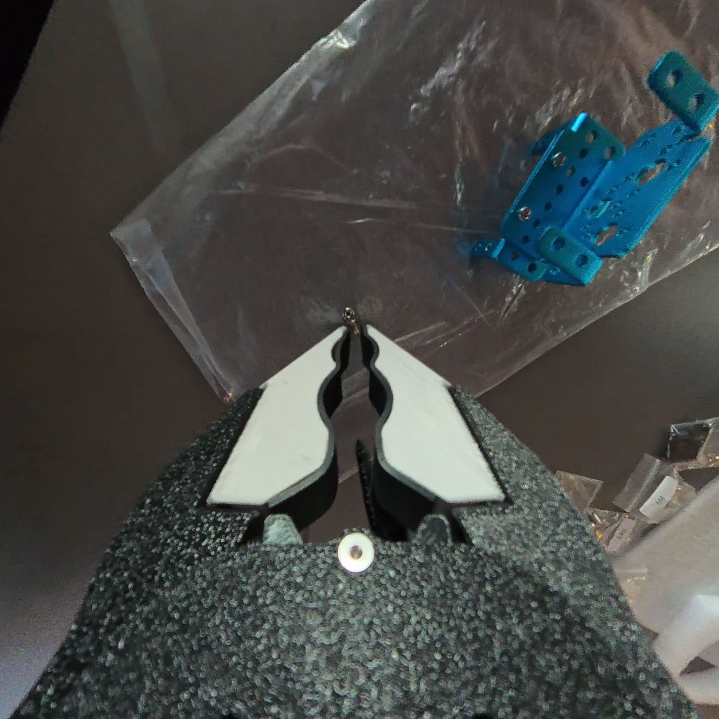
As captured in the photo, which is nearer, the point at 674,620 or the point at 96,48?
the point at 96,48

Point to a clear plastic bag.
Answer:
(311, 187)

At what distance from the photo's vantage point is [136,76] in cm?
11.8

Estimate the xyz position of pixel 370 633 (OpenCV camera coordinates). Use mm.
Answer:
(2, 39, 43)

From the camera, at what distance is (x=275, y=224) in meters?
0.14

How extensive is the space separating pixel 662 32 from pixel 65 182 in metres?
0.26

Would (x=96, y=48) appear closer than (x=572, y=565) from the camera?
No

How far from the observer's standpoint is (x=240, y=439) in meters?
0.08

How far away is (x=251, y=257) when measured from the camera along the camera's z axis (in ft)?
0.47

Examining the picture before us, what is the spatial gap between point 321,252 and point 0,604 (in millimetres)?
304

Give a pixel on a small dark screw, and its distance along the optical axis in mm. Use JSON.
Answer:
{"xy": [351, 319], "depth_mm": 154}

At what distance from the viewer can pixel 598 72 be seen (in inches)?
5.07

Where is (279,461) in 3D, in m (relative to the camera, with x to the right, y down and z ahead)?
(-0.019, 0.024, 0.072)

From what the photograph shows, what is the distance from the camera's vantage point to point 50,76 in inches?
4.55

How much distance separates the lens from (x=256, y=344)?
0.15m

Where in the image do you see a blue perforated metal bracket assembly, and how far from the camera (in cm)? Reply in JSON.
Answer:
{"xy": [583, 194], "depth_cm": 11.9}

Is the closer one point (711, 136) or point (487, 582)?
point (487, 582)

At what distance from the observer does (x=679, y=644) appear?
9.69 inches

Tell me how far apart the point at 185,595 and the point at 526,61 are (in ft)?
0.67

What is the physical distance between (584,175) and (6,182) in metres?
0.23
